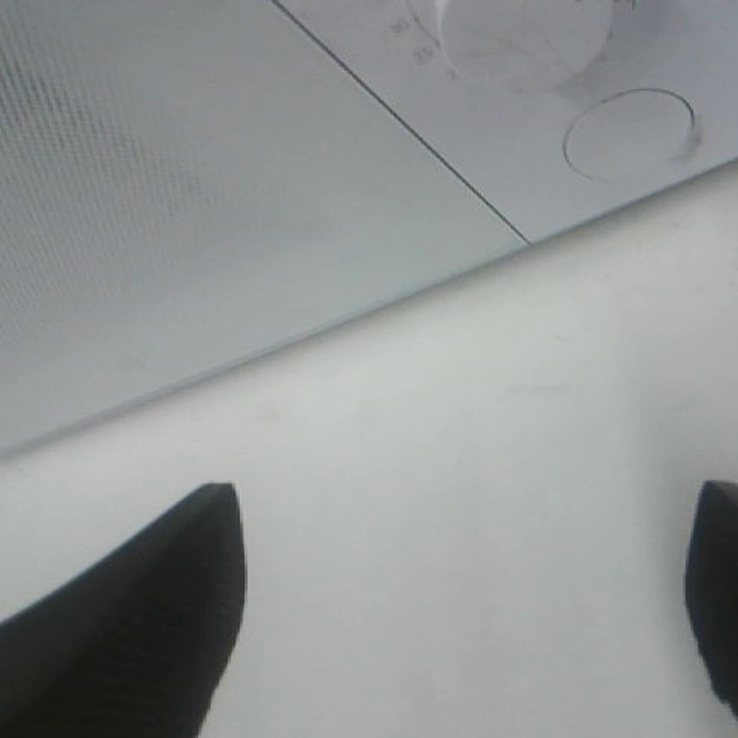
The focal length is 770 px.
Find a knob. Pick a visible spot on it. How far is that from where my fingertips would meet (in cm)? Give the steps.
Where the fingertips would meet: at (461, 539), depth ≈ 12.0 cm
Knob: at (523, 40), depth ≈ 16.0 cm
Ahead = object depth - fingertip depth = 16.0 - 12.0 = 4.0 cm
Right of the fingertips ≈ 1.3 cm
Down from the fingertips ≈ -9.3 cm
Straight-line distance = √(ahead² + right² + down²) = √(4.0² + 1.3² + (-9.3)²) = 10.2 cm
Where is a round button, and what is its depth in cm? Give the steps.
Location: (628, 136)
Opposite edges: (564, 155), (693, 113)
Apparent span = √((693 - 564)² + (155 - 113)²) = 136 px
True span ≈ 3.5 cm
Distance from the camera = focal length × true span / apparent span = 770 × 3.5 / 136 = 19.8 cm
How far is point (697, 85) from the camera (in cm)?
19.7
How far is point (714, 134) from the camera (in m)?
0.21
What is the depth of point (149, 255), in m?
0.24
